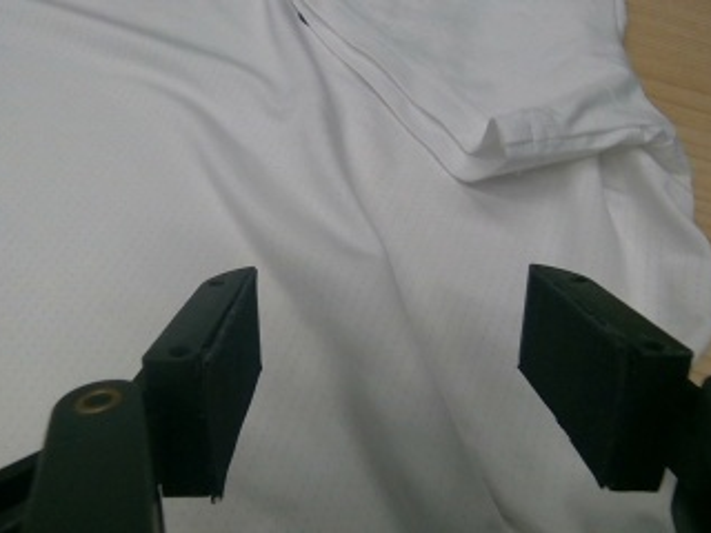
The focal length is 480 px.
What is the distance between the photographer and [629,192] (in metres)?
0.169

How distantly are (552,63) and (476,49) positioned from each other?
31mm

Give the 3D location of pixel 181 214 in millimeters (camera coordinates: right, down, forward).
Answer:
(-57, -17, 157)

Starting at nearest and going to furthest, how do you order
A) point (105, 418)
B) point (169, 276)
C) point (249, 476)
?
point (105, 418) < point (249, 476) < point (169, 276)

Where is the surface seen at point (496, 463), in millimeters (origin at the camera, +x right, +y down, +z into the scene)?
(37, 51, 126)

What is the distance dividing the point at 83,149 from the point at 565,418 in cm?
17.1

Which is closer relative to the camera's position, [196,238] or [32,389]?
[32,389]

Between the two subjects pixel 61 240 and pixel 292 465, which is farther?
pixel 61 240

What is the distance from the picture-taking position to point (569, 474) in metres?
0.125

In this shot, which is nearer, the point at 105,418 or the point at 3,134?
the point at 105,418

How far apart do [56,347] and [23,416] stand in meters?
0.019

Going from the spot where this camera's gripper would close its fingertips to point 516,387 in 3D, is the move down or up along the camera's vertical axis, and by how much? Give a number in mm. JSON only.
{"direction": "down", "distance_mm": 27}

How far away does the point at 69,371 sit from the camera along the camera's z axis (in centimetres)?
13.2

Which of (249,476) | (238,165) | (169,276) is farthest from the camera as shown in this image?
(238,165)

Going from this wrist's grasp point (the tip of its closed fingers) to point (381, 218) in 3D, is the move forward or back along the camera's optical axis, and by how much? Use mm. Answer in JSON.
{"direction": "forward", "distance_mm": 46}

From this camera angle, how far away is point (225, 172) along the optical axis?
0.166m

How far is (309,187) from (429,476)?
0.096m

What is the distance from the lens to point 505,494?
0.123m

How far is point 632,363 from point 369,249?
9.4 cm

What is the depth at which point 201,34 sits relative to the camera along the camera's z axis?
19.9cm

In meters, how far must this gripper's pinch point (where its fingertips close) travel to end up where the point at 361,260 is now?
0.040

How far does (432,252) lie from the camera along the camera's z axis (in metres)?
0.154

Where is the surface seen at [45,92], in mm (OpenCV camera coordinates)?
(-118, -67, 181)

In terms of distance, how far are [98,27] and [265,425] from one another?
7.10 inches

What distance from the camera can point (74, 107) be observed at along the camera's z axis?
0.583ft

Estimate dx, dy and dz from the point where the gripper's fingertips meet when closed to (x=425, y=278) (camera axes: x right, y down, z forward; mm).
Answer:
(14, -3, 37)

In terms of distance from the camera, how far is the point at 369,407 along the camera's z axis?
0.131m
